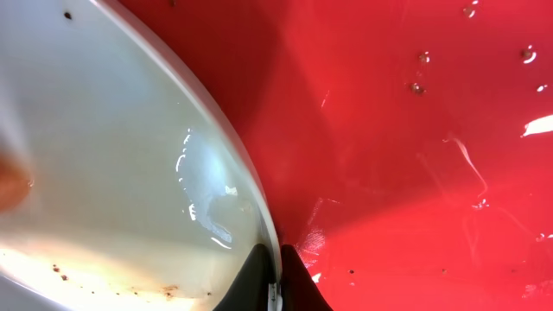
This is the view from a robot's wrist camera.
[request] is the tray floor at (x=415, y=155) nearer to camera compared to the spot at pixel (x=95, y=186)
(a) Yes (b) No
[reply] (a)
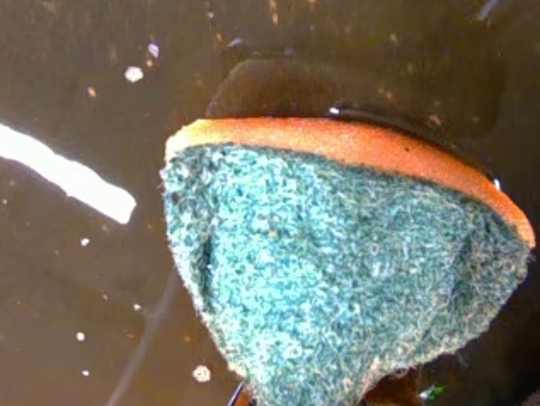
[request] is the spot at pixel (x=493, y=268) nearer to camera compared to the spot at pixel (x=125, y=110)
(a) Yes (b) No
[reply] (a)
